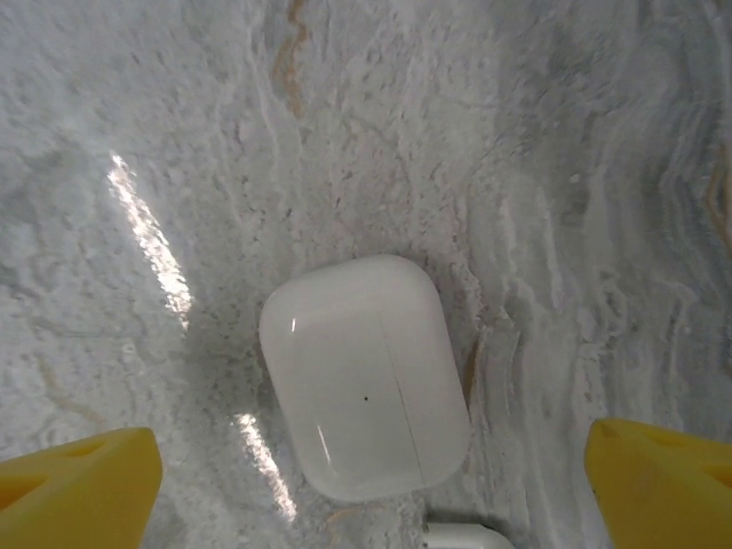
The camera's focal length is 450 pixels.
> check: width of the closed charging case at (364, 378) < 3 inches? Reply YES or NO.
YES.
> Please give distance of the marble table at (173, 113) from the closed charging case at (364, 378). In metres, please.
0.081
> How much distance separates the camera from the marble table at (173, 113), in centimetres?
11.1
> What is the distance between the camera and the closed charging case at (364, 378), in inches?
4.2
